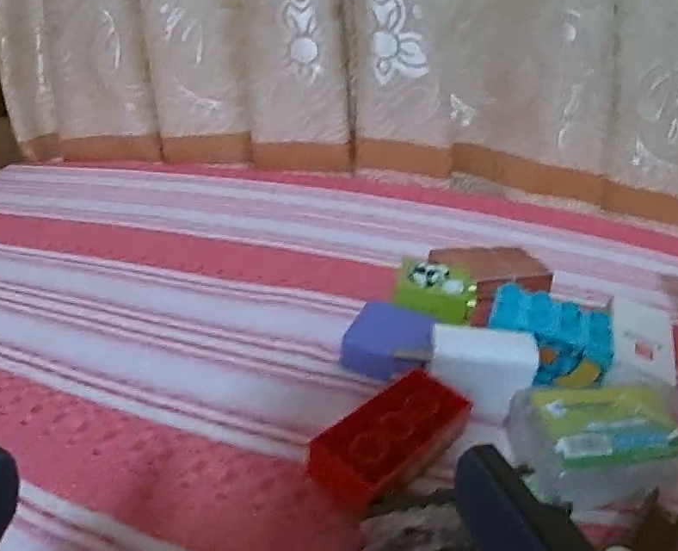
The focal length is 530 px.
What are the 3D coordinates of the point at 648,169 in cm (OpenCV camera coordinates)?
(30.6, -10.3, 44.3)

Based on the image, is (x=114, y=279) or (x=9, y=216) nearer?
(x=114, y=279)

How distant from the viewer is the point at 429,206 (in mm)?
440

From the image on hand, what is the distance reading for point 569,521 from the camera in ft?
0.256

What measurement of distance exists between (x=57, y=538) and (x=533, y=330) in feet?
0.702

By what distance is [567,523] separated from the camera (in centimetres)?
7.7

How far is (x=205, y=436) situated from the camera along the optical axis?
0.675ft

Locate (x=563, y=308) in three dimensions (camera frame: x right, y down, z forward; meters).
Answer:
(0.113, 0.015, 0.244)

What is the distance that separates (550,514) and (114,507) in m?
0.154

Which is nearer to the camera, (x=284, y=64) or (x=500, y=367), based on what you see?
(x=500, y=367)

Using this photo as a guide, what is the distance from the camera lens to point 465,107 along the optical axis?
469 millimetres

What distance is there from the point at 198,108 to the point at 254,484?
392mm

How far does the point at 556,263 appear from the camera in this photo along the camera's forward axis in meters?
0.371

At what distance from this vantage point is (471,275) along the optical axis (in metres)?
0.307

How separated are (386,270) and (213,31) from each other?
27.9cm

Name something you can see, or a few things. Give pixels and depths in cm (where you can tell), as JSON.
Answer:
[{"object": "white block", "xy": [484, 359], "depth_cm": 21.2}, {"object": "red brick", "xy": [390, 439], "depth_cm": 18.8}, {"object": "clear green-labelled box", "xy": [599, 443]}, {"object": "cyan brick", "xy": [551, 327], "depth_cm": 23.1}, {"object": "copper case", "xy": [496, 267], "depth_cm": 31.9}, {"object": "green block", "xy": [433, 281], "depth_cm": 27.0}]

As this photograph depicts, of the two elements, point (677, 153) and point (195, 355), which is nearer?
point (195, 355)

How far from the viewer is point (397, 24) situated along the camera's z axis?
0.401m
